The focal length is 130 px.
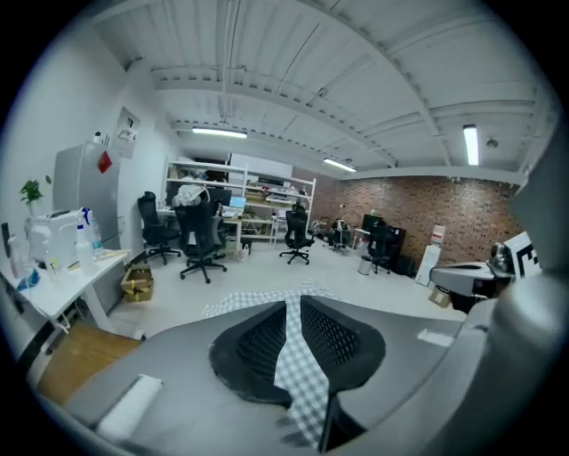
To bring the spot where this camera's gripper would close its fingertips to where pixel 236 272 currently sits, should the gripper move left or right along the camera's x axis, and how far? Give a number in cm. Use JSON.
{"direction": "left", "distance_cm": 79.0}

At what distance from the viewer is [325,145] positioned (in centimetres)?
314.5

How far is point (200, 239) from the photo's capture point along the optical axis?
146.7 centimetres

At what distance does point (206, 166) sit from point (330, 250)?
154.43 inches

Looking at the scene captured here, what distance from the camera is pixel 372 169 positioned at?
11.654 feet

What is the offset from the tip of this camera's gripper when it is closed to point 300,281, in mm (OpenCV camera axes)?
(190, 731, 1883)

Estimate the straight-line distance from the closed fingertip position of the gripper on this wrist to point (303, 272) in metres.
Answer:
2.327

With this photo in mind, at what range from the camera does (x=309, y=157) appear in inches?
156.56

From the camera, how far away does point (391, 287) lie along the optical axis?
6.565 feet

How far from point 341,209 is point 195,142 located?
5.206 meters

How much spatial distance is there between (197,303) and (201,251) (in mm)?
606

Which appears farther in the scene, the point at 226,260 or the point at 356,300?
the point at 226,260

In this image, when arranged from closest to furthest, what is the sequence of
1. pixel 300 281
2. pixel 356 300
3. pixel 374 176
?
pixel 356 300
pixel 300 281
pixel 374 176

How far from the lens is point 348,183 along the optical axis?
14.803 feet

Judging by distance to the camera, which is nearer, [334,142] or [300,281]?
[300,281]

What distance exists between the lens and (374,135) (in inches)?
83.63

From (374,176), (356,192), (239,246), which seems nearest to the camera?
(239,246)

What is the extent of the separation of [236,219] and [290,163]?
266.6 cm

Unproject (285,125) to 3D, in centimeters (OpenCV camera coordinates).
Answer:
(-3.1, -233.2, 248.6)

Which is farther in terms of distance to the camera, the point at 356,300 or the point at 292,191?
the point at 292,191

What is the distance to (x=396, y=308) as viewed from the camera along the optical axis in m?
1.442

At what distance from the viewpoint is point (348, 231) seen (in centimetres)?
345.5

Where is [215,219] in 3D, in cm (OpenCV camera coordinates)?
(-90.9, -14.9, 157.5)

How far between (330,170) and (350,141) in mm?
1785

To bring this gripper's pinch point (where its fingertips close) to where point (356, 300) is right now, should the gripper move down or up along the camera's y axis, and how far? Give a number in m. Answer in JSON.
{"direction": "down", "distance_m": 0.921}

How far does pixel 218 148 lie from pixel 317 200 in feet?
15.259

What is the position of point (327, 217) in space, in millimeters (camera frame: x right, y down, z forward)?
(1708, -572, 5511)
